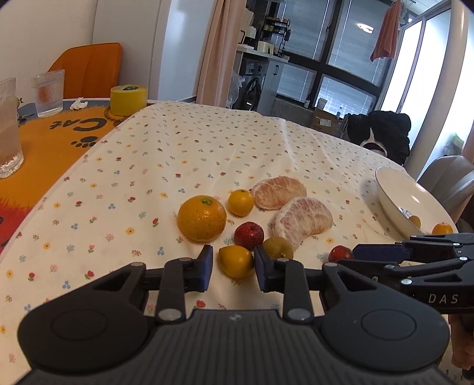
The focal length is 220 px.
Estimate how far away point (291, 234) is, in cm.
19.2
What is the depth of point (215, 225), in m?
0.17
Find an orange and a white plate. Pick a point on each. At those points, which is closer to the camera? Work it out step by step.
Orange: at (201, 215), depth ≈ 16.6 cm
White plate: at (399, 191), depth ≈ 32.4 cm
Compare the depths: 16.6 < 32.4
Closer to the camera: orange
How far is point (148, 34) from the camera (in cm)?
66.7
